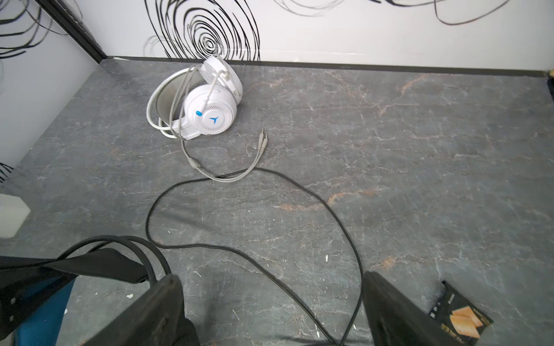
Question: Once the photo is flipped top to bottom, which side of the frame holds the dark snack packet at pixel (462, 314), left or right?
Answer: right

Question: Taking x as the pixel column, increasing rightward, which object would argmin over x return: the white headphones at pixel (210, 110) or the dark snack packet at pixel (462, 314)?
Answer: the white headphones

